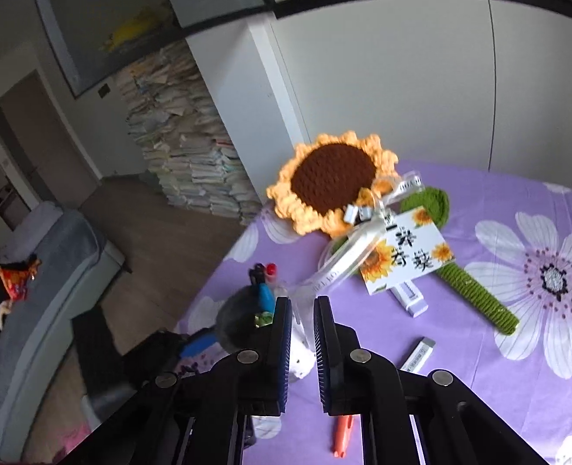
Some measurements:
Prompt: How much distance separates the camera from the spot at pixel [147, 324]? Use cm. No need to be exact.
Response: about 108 centimetres

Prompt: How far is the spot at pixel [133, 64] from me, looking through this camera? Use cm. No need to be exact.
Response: about 94 centimetres

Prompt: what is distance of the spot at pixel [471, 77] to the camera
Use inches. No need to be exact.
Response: about 16 inches

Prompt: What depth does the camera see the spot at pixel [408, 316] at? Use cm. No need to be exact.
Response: about 27 centimetres

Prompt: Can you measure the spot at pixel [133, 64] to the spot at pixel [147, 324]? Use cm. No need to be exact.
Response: about 123 centimetres

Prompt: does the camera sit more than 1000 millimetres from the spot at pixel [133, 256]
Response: yes

